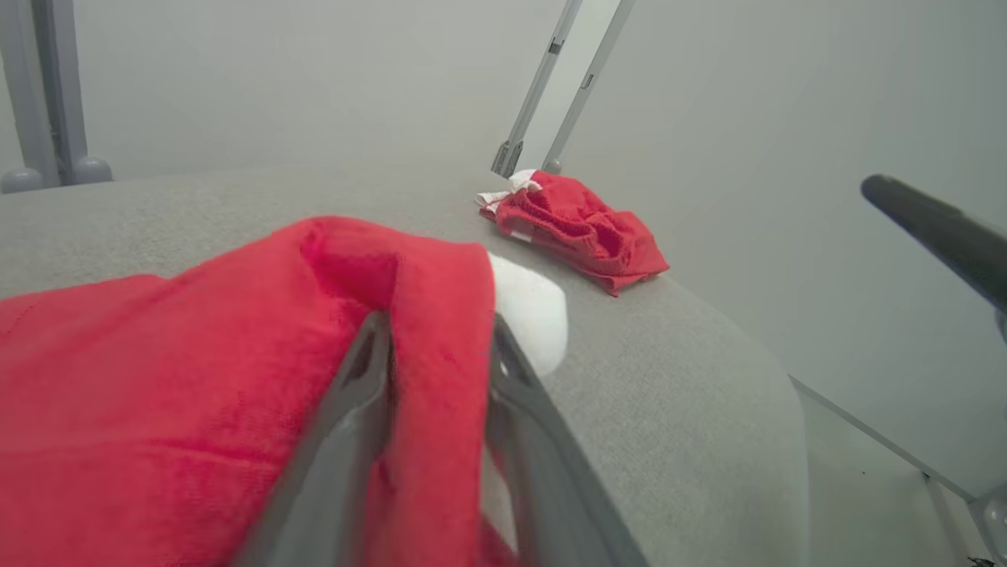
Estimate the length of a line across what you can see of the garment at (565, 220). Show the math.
Physical size: about 16.0 cm
Edges: (511, 190), (658, 273)
Apparent size = sqrt((658 - 511)^2 + (273 - 190)^2) = 169 px
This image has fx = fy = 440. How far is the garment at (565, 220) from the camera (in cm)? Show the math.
Depth = focal length * physical size / apparent size = 440 * 16.0 / 169 = 41.7 cm
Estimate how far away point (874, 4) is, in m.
0.69
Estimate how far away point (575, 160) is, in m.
1.11
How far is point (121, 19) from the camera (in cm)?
46.5
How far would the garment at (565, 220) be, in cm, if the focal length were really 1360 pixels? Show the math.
Depth = focal length * physical size / apparent size = 1360 * 16.0 / 169 = 128.8 cm
